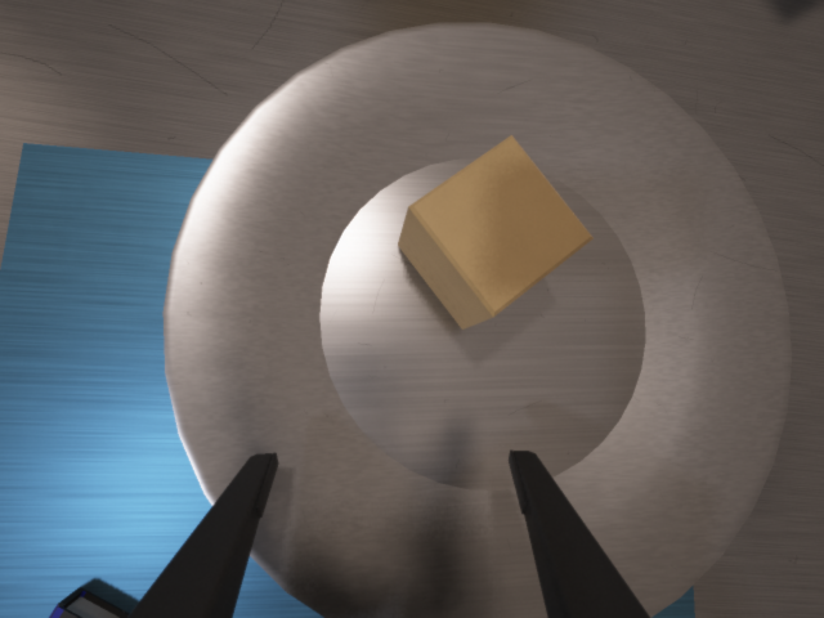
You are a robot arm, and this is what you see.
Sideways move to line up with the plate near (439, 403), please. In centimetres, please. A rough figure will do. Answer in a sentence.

Seen from the wrist camera, the plate near (439, 403) is offset from the fingertips by 2cm to the right.

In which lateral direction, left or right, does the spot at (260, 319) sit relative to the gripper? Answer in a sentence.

In this image, the spot at (260, 319) sits on the gripper's left.

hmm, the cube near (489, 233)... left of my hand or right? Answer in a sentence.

With the gripper as reference, the cube near (489, 233) sits to the right.

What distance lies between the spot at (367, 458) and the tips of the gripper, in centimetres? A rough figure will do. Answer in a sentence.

The gap between the jaw tips and the spot at (367, 458) is about 4cm.

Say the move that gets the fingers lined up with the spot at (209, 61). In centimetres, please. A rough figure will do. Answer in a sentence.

To face the spot at (209, 61) head-on, the hand should translate 8cm to the left and 11cm up.

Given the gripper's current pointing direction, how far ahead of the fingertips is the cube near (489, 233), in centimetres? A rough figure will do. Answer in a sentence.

Counting only the direction the gripper points, the cube near (489, 233) is ahead of the jaw tips by 4cm.

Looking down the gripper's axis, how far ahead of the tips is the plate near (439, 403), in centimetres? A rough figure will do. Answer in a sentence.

Moving straight along its axis, the tool tip reaches the level of the plate near (439, 403) after 4cm.

